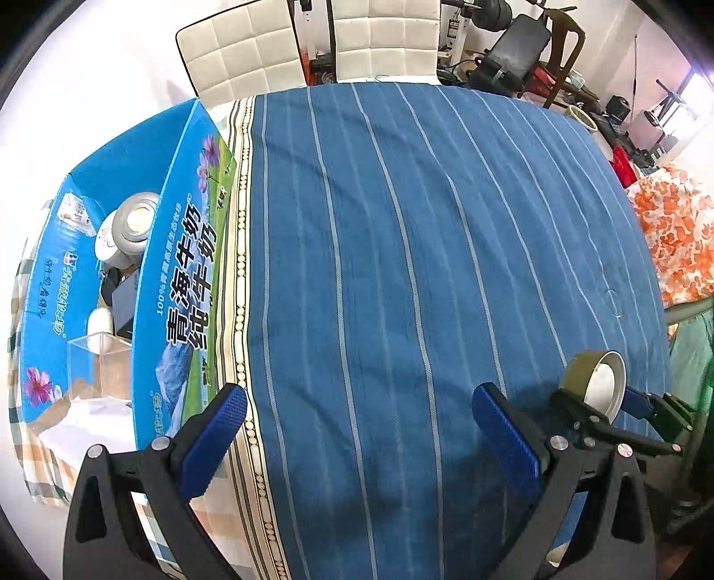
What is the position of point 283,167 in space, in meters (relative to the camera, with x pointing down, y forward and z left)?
(-0.152, 0.269, 0.082)

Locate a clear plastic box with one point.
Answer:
(100,357)

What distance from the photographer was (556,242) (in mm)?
245

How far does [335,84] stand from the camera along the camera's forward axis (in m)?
0.312

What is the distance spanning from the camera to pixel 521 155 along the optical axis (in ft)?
0.904

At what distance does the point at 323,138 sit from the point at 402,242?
16.4 cm

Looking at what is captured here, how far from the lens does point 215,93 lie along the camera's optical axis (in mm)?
643

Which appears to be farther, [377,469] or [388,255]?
[388,255]

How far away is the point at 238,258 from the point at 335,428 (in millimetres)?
176

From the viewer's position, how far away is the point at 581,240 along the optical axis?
24.6 centimetres

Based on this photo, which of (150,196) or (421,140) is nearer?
(150,196)

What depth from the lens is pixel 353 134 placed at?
0.917 feet

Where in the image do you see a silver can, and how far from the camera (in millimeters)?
(129, 223), 183 millimeters

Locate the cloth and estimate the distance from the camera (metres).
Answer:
(402, 223), 0.248 metres

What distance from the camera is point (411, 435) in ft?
0.661

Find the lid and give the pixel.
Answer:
[598, 384]

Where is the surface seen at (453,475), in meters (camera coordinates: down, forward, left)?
(0.146, 0.191, -0.081)

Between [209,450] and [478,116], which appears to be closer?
[209,450]

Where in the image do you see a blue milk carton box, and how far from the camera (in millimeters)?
(178, 268), 166 millimeters

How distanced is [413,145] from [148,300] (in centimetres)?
29.9

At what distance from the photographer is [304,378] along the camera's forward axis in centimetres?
21.5
